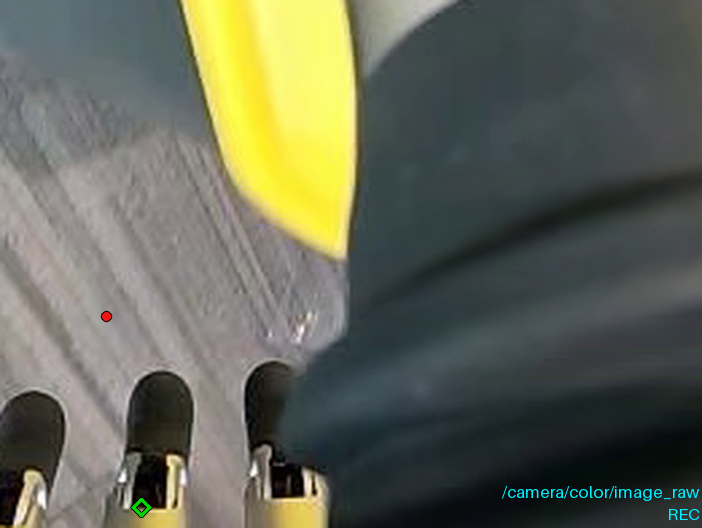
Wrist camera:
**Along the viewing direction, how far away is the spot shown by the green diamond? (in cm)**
Approximately 13.2 centimetres

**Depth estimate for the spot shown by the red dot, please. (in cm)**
Approximately 67.2 centimetres

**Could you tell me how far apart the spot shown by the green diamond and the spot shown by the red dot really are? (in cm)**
Approximately 56.7 centimetres

